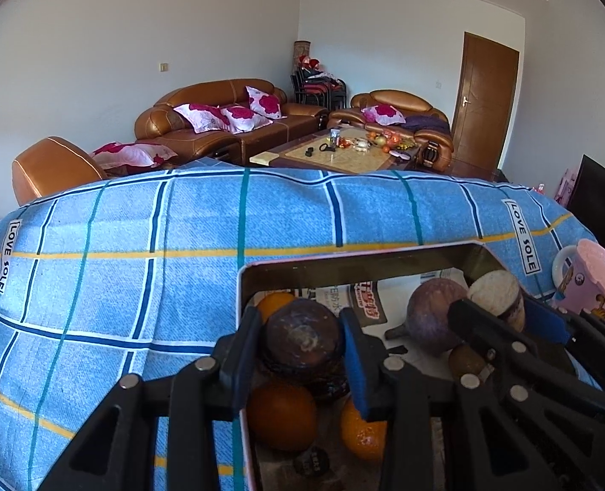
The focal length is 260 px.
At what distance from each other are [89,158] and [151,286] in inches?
37.38

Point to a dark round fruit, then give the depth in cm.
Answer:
[302,339], 10.0 cm

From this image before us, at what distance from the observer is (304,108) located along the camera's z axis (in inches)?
115.44

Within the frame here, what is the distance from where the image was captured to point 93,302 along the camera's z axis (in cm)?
16.2

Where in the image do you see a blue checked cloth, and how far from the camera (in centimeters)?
(137, 235), 19.4 centimeters

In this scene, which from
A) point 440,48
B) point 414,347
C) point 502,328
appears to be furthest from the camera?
point 440,48

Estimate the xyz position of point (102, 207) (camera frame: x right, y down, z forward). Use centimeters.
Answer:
(-19.5, -3.9, 19.8)

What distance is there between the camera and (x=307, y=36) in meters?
3.183

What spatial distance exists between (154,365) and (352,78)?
4.221m

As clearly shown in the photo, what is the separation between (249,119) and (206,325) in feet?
7.583

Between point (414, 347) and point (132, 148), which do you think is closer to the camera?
point (414, 347)

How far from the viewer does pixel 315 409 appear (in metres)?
0.106

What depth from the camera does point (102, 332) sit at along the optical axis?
0.481 feet

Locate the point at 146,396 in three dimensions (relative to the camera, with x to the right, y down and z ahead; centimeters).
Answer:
(-5.1, 4.9, 6.3)

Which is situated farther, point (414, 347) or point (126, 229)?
point (126, 229)

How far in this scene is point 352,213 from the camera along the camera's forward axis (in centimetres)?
21.8

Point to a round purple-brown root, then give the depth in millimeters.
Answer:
(432,316), 134 millimeters

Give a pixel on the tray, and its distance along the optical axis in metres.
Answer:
(392, 252), 0.174 metres

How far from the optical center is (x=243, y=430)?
0.262ft

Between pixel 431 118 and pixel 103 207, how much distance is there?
11.184 feet

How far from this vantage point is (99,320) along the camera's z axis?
15.3 cm
